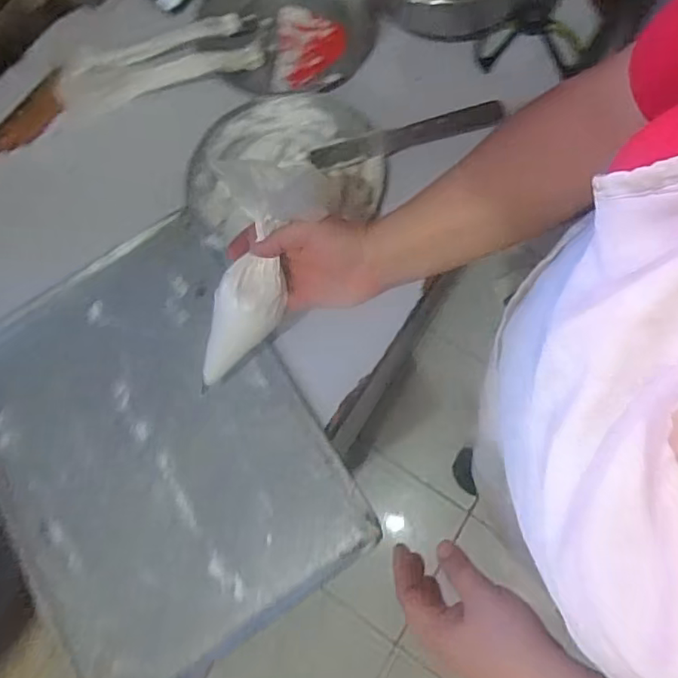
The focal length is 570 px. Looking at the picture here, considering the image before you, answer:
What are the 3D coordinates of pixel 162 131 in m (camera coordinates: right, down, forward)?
(-0.235, -0.285, 0.781)

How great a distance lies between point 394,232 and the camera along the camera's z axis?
0.463 meters

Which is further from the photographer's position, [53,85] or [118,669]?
[53,85]

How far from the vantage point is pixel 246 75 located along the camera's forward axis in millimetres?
766

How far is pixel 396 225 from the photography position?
46.4 cm

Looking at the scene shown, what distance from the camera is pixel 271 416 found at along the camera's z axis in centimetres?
67.0

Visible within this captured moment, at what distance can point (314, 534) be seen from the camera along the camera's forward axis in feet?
2.069

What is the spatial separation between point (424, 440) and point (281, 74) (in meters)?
0.883

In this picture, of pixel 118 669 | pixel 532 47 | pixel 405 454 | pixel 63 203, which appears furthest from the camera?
pixel 405 454

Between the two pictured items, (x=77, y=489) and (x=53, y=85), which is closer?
(x=77, y=489)

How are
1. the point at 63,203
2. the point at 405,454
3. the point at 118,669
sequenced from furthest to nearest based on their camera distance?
the point at 405,454, the point at 63,203, the point at 118,669

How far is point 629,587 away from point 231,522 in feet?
1.722

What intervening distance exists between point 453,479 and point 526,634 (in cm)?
93.9

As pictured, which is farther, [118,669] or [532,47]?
[532,47]

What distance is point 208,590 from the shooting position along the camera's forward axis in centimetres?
64.1

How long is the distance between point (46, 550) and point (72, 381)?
0.176 m

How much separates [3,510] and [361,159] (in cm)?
56.2

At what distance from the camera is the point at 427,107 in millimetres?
731

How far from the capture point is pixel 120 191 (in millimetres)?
798

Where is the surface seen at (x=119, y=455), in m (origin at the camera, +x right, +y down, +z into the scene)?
(-0.237, 0.123, 0.693)

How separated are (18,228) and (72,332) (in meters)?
0.183

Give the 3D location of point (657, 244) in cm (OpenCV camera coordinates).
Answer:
(13.3, -3.9, 21.9)

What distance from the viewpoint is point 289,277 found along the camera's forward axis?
21.55 inches
